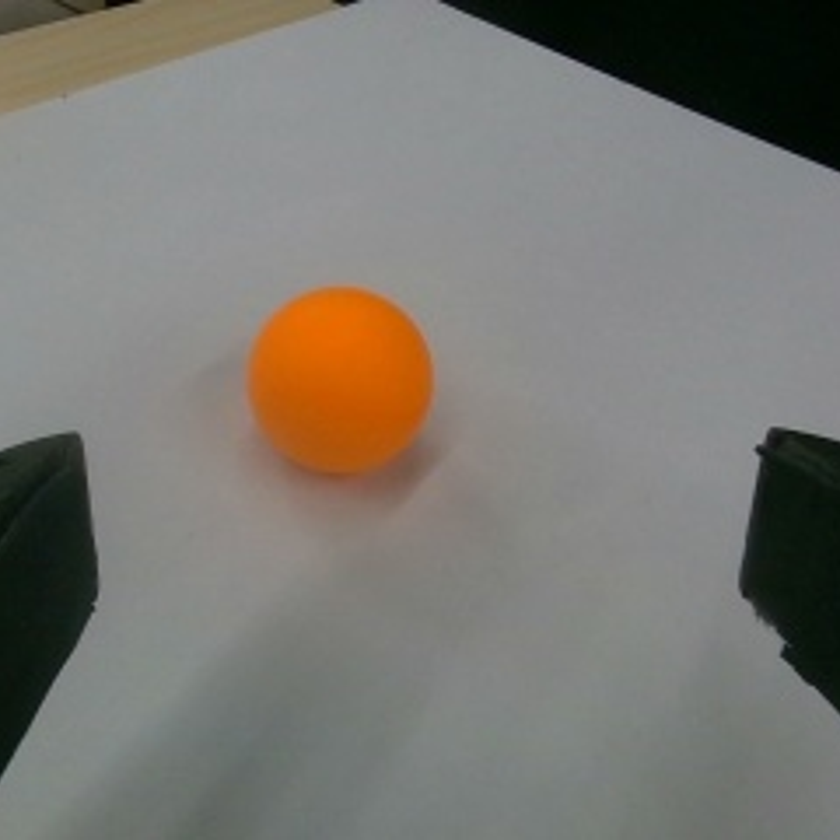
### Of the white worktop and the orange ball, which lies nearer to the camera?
the orange ball

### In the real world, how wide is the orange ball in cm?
3.8 cm

